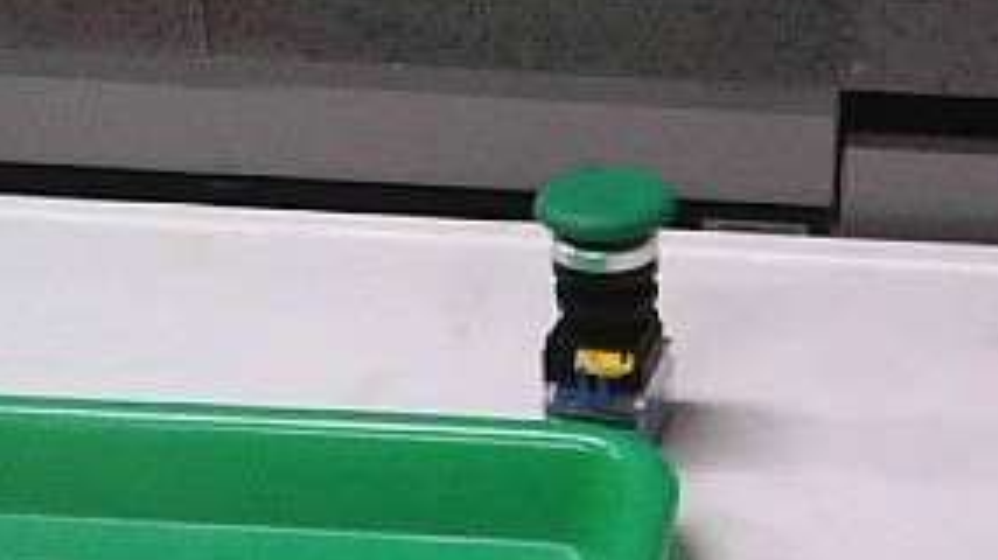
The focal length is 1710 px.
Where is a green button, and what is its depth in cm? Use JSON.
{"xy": [604, 204], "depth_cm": 45.6}
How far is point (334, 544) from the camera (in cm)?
44.3
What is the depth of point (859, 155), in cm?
59.7
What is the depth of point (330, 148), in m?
0.63
